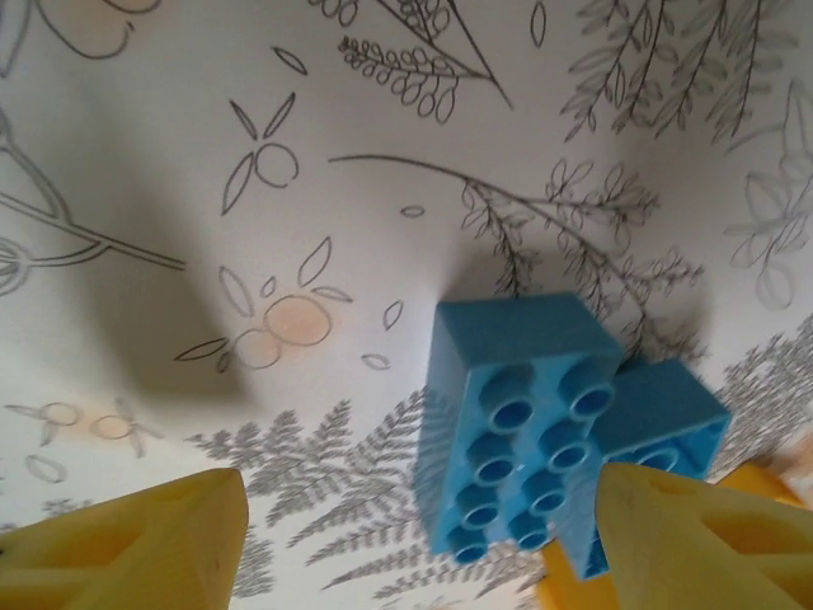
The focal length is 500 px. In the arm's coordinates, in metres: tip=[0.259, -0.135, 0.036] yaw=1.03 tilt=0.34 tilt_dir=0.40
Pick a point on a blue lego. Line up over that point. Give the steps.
Blue lego: at (524, 369)
Where the gripper would land: (390, 398)
Offset right in the picture: about 0.021 m
Offset up in the picture: about 0.022 m
Picture right, in the arm's axes = (cos(yaw), sin(yaw)) = (cos(1.03), sin(1.03)) = (0.515, 0.857)
Picture up, in the arm's axes = (-sin(yaw), cos(yaw)) = (-0.857, 0.515)
Move = offset right * picture right + offset up * picture up = 0.021 * (0.515, 0.857) + 0.022 * (-0.857, 0.515) = (-0.008, 0.029) m
Target = tip + move = (0.259, -0.135) + (-0.008, 0.029) = (0.251, -0.106) m
Length of the move = sqrt((-0.008)^2 + 0.029^2) = 0.030 m
Lined up to begin with (within 0.02 m)? 0.030 >= 0.02, so no
